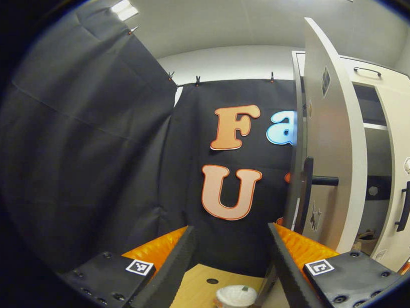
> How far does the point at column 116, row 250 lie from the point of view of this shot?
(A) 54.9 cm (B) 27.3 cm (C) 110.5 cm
(A)
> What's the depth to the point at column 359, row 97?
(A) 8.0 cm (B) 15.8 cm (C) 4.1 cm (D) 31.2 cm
(D)
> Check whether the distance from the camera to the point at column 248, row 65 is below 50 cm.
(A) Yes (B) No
(B)
